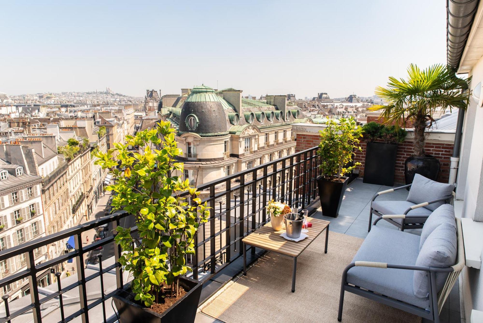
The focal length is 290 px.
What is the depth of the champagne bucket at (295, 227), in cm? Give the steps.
Edge pixels: (293, 212), (293, 238)
True size ≈ 23.8 cm
Size in the image = 238 − 212 = 26 px
Distance from the camera = focal length × true size / size in the image = 290 × 23.8 / 26 = 265.5 cm
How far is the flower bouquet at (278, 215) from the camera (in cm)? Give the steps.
Edge pixels: (287, 204), (273, 229)
True size ≈ 27.9 cm
Size in the image = √((287 − 273)² + (229 − 204)²) = 29 px
Distance from the camera = focal length × true size / size in the image = 290 × 27.9 / 29 = 279.0 cm
